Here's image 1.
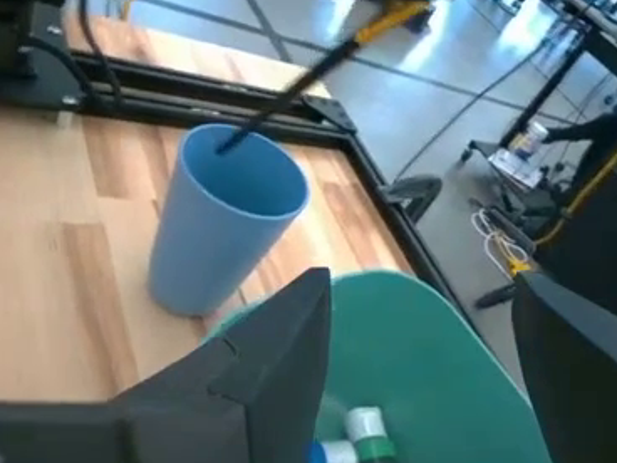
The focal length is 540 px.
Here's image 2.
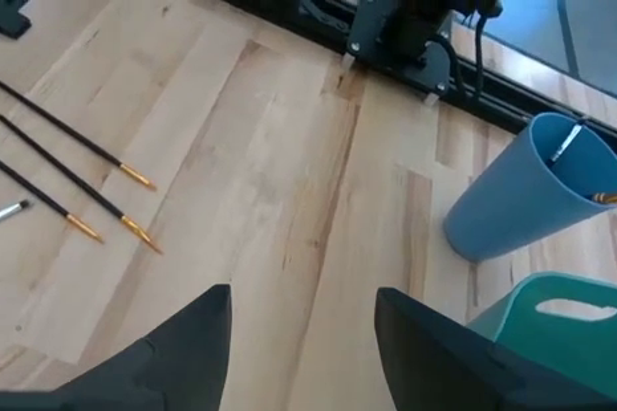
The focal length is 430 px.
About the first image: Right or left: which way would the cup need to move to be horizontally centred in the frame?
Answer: Right.
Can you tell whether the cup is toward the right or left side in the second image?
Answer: Right.
